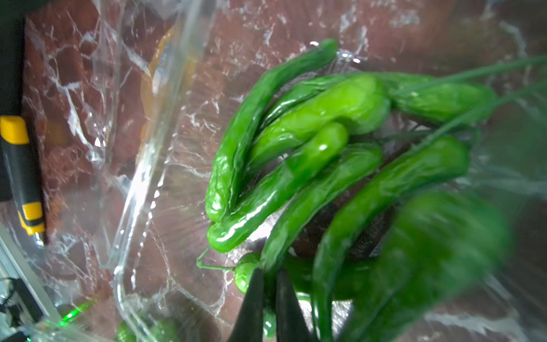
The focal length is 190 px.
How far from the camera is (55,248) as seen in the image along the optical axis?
0.809ft

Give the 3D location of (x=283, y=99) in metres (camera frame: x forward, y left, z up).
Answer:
(0.092, -0.007, 0.031)

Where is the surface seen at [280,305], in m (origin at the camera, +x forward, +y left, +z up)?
(0.072, -0.004, -0.048)

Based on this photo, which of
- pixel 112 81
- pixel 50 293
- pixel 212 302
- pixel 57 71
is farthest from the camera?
pixel 50 293

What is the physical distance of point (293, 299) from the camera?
0.236ft

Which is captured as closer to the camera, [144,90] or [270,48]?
[270,48]

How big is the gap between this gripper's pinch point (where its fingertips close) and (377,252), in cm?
5.8

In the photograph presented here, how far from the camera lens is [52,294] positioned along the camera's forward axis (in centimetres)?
26.4

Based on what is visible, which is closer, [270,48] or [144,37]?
[270,48]

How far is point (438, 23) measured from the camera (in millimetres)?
83

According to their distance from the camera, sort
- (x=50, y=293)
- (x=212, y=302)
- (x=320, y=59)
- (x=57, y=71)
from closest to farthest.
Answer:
(x=320, y=59), (x=212, y=302), (x=57, y=71), (x=50, y=293)

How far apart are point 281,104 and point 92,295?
0.974ft

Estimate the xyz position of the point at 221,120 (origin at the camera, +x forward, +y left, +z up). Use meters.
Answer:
(0.130, 0.032, 0.030)

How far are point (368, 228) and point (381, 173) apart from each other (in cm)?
3.6

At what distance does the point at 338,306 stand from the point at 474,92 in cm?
11.3

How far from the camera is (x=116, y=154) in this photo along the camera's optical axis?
0.585ft

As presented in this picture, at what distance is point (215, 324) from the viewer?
0.151 meters

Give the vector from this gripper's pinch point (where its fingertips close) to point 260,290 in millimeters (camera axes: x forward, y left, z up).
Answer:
(-17, 4, 4)

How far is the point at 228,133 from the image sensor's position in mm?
93

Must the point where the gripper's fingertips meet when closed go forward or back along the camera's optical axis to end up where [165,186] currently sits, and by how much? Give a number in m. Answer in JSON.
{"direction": "forward", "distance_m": 0.062}

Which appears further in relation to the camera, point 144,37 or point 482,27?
point 144,37

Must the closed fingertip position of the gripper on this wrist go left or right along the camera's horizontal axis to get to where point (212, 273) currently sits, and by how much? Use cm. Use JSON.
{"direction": "left", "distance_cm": 4.3}

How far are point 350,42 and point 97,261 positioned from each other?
300 mm

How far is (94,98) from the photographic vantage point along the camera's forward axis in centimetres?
18.4

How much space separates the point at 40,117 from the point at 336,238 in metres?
0.346

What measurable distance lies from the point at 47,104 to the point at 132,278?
0.209 m

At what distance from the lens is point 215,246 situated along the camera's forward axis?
0.103 m
